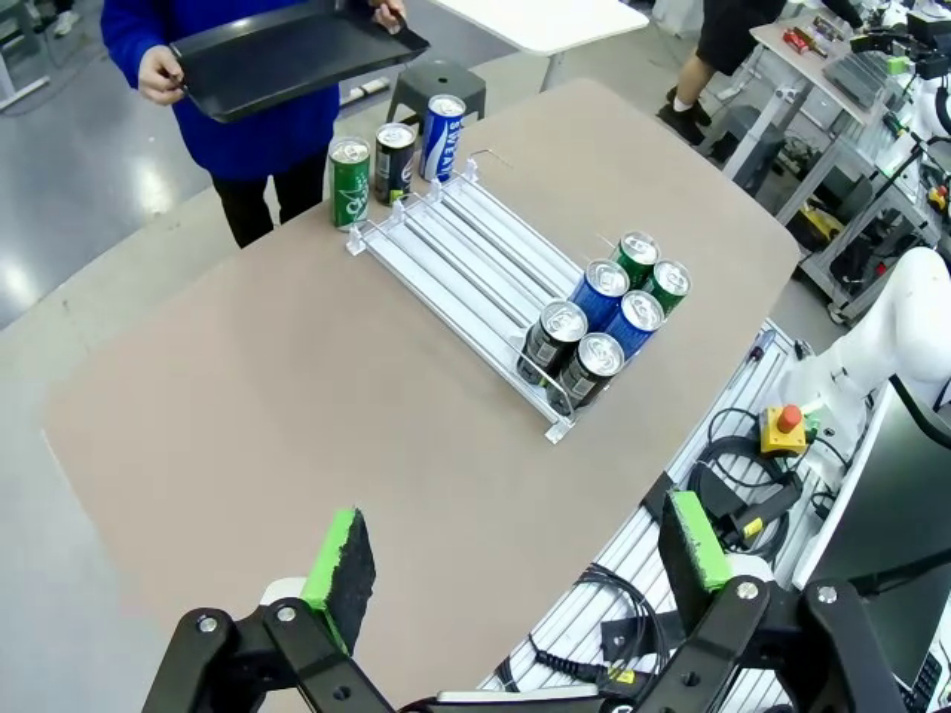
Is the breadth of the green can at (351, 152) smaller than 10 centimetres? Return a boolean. True
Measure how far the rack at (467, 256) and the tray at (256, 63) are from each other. Roughly 47.0 centimetres in a straight line.
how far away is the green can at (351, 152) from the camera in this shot Maybe 61.7 centimetres.
